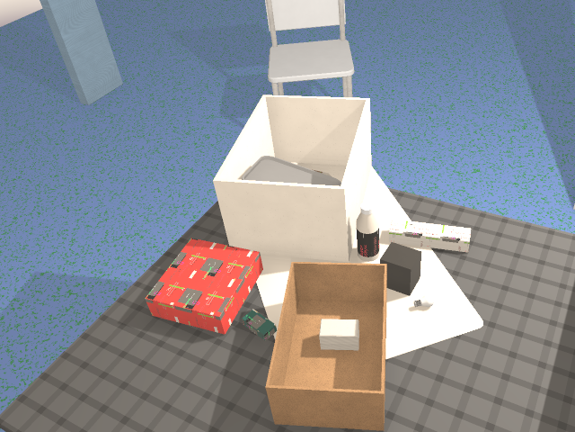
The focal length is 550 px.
Question: depth of the bottle at x=367, y=233
I need it in m. Answer in JSON.
Answer: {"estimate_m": 1.24}

Question: Could you estimate how far the spot at x=349, y=359 is from the camera in m? Answer in JSON.
Answer: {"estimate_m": 1.09}

Question: How far off is the block at x=402, y=267 from whoever took this picture in m? Answer in JSON.
Answer: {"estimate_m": 1.16}

Question: Depth reading at the box at x=429, y=235 in m? Answer in JSON.
Answer: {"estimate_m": 1.29}

Question: Compute the depth of the spot at x=362, y=315 in camera coordinates. I need it in m. Answer in JSON.
Answer: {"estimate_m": 1.17}

